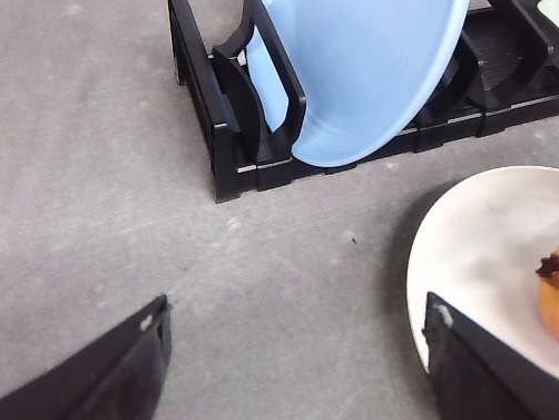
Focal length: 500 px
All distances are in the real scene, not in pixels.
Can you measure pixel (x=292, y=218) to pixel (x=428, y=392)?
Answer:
13.3 cm or so.
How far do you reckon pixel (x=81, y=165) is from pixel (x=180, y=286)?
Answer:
Estimated: 11.2 cm.
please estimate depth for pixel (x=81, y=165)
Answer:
That's 34.5 cm.
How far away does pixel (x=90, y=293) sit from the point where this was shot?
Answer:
Maybe 30.3 cm.
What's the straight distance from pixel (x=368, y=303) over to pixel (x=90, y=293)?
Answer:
That's roughly 16.5 cm.
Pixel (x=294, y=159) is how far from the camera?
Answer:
Somewhere near 33.4 cm.
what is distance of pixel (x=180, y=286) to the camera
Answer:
Maybe 31.0 cm.
